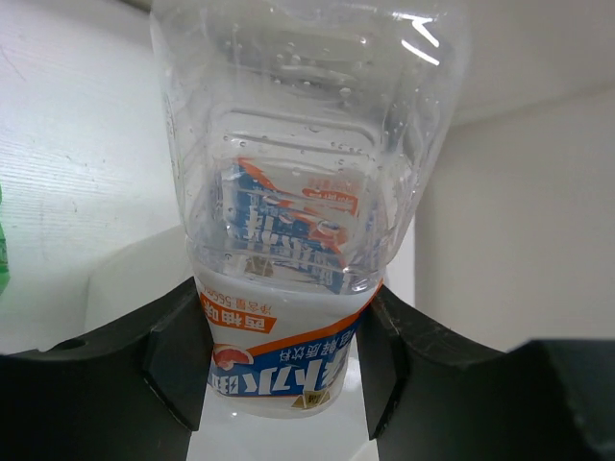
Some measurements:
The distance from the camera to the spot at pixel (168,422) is 9 cm.
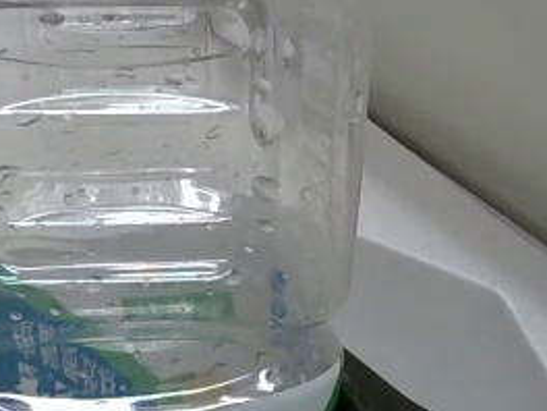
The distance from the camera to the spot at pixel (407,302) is 27 cm.
